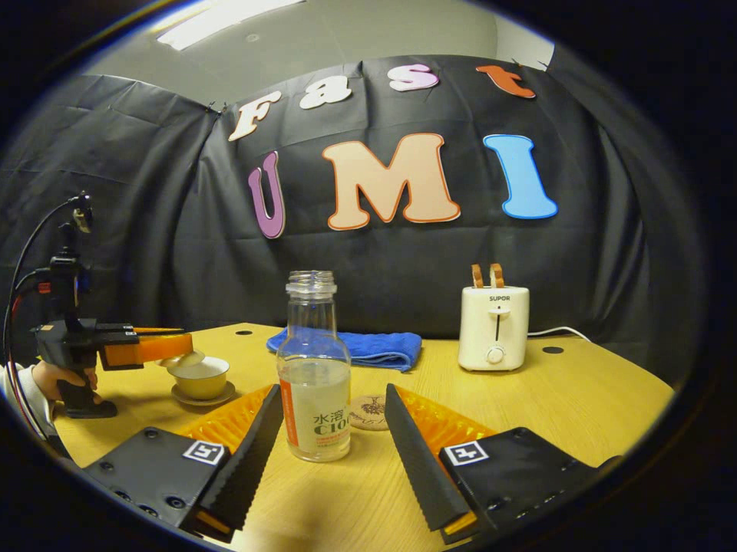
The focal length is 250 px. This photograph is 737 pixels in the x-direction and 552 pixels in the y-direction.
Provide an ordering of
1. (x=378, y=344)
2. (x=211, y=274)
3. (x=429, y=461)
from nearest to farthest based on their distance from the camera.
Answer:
(x=429, y=461) < (x=378, y=344) < (x=211, y=274)

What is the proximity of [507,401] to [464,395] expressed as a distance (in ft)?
0.224

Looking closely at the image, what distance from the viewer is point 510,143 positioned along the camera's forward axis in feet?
1.707

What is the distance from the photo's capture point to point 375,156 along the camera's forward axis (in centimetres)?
67.6

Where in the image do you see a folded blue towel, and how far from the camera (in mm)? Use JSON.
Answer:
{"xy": [358, 348], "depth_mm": 493}

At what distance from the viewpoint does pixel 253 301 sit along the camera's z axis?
86.2 centimetres

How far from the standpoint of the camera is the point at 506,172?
21.18 inches

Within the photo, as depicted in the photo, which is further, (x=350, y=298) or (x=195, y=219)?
(x=195, y=219)

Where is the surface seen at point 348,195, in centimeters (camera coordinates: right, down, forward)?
(-5.8, -28.3, 71.2)

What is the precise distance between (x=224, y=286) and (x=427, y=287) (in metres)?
0.829

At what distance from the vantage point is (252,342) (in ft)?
1.934

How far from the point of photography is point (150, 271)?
2.622ft

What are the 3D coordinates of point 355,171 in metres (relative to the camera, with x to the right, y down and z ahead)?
(-0.032, -0.371, 0.699)

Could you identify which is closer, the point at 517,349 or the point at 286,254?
the point at 517,349

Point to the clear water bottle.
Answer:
(315, 383)

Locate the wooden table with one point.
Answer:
(579, 391)

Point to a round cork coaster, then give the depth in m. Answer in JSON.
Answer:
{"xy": [372, 409], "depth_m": 0.263}

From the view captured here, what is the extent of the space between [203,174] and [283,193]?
623 millimetres

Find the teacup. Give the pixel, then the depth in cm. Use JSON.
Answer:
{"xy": [201, 378], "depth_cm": 22.1}

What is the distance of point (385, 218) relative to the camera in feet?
2.211

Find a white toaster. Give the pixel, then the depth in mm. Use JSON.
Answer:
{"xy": [494, 326], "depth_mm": 363}

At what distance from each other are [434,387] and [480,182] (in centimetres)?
57.4

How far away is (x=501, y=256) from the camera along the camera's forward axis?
0.563 metres
